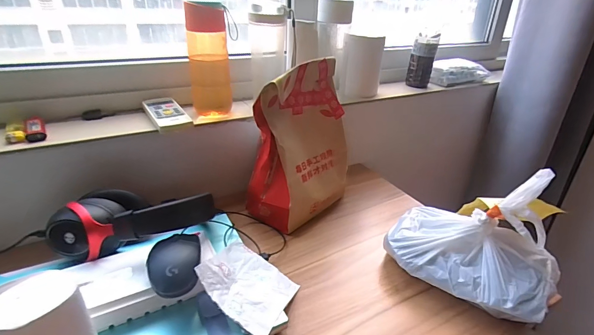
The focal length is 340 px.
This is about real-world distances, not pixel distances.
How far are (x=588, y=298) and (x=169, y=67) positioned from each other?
1.717 meters

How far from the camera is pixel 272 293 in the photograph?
454 millimetres

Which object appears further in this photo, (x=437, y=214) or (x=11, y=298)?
(x=437, y=214)

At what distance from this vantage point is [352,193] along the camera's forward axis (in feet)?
2.412

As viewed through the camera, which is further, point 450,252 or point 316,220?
point 316,220

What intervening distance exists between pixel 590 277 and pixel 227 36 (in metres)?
1.309

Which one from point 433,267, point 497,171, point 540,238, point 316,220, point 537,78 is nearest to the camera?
point 540,238

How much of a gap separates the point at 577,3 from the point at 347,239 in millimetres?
760

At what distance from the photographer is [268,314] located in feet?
1.373

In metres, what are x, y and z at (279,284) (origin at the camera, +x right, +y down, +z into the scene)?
(-0.023, 0.163, 0.474)

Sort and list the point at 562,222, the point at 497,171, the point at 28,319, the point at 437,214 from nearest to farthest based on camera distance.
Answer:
the point at 28,319 < the point at 437,214 < the point at 497,171 < the point at 562,222

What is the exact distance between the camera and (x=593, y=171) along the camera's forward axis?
103.6 cm

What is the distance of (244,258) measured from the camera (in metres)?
0.492

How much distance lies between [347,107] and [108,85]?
822mm

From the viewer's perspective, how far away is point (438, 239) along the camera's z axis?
18.90 inches

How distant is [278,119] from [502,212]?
355mm

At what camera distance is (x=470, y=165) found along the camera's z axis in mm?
1009

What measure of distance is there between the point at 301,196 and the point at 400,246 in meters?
0.185

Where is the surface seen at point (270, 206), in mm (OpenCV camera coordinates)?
(-45, 67, 594)

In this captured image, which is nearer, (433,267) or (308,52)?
(433,267)

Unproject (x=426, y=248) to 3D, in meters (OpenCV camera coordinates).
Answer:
(0.186, 0.116, 0.481)

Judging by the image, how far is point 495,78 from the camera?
983mm

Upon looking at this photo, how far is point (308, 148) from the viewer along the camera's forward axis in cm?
62.8
